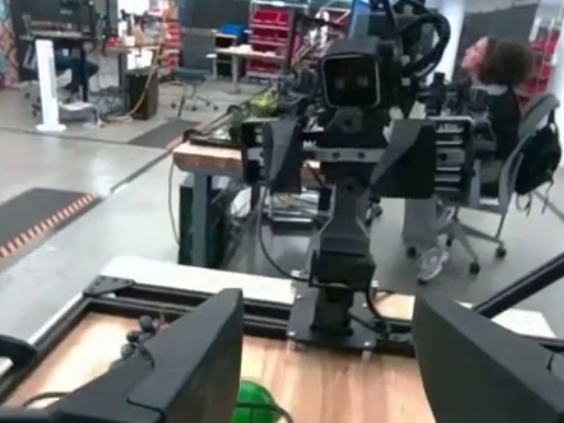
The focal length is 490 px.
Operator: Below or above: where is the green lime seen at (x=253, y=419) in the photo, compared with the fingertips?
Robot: In the photo, the green lime seen at (x=253, y=419) is below the fingertips.
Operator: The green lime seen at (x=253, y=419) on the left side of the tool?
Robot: yes
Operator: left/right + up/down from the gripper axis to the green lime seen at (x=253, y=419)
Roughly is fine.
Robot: Move 5 centimetres left and 31 centimetres down.
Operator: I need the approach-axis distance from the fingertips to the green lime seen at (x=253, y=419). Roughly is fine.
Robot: 32 centimetres or so.
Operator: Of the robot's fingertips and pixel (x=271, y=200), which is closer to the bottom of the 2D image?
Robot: The robot's fingertips are nearer the bottom of the 2D image than pixel (x=271, y=200).
